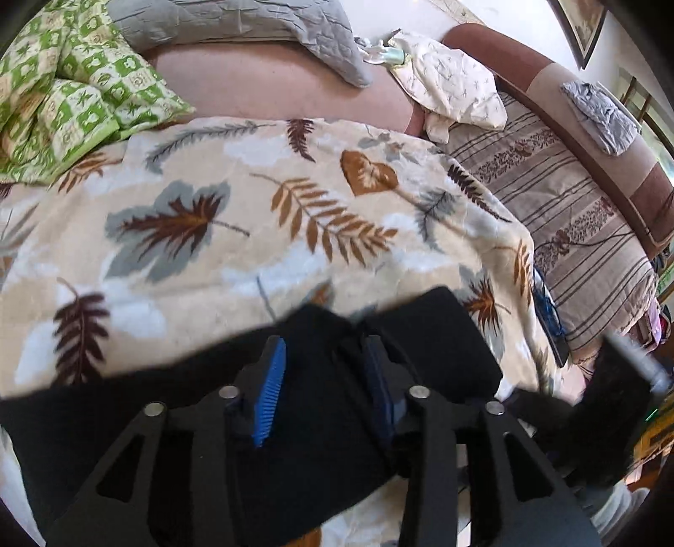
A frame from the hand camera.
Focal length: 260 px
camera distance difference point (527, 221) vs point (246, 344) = 290 millimetres
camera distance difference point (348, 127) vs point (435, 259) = 166 millimetres
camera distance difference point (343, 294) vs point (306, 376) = 91 millimetres
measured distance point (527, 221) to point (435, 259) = 347 millimetres
